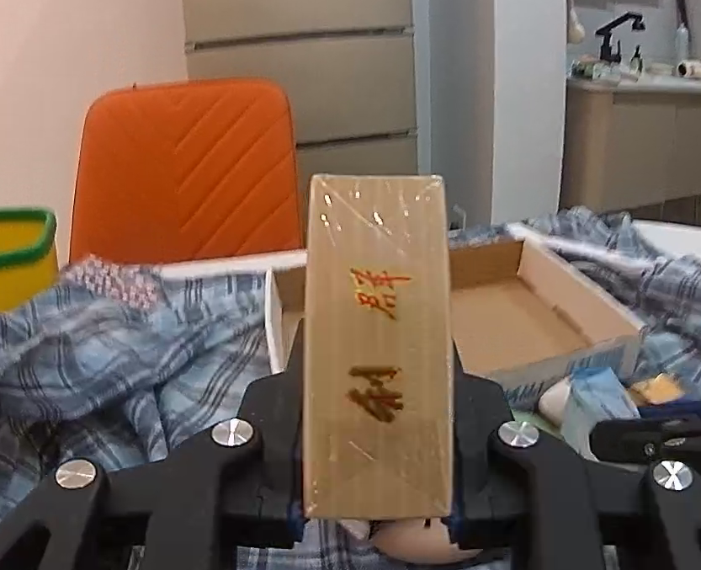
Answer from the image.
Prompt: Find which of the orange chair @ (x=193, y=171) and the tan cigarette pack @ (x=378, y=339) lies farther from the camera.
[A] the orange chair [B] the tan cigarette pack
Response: [A] the orange chair

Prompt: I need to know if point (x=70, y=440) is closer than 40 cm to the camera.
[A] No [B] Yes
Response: [B] Yes

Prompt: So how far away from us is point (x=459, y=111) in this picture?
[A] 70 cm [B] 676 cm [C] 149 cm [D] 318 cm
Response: [C] 149 cm

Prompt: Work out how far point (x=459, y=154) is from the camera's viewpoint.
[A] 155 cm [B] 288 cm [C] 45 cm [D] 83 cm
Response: [A] 155 cm

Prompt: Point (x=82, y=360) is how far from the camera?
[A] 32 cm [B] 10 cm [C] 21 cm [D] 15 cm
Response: [A] 32 cm

